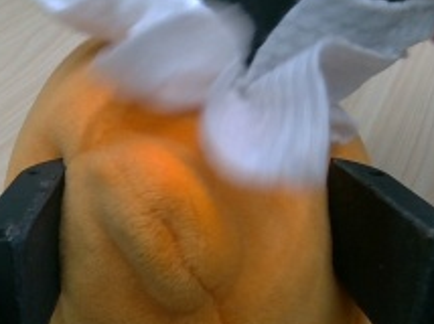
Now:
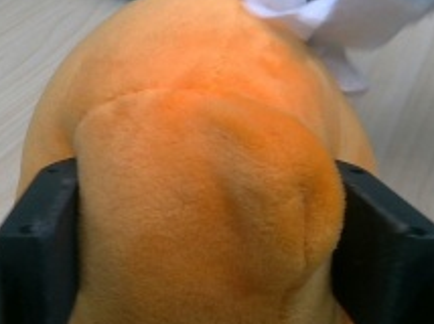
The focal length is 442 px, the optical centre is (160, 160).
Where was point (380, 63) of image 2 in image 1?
hidden
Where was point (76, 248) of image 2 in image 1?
on the gripper
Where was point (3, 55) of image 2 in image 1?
out of view
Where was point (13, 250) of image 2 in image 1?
on the gripper
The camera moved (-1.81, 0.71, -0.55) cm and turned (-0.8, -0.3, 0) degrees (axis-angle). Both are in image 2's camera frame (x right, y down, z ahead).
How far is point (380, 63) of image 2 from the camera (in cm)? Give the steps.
In image 1: hidden, so can't triangulate
Depth ≈ 28.4 cm
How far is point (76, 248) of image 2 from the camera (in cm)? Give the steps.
In image 1: it moves with the camera, so can't triangulate
Depth ≈ 8.2 cm
